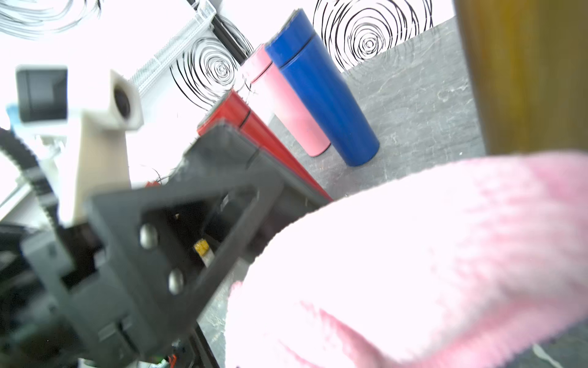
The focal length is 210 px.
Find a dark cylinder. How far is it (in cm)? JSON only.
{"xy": [297, 51], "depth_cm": 24.5}
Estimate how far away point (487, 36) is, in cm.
12.5
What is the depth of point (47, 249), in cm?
7.8
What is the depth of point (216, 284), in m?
0.087
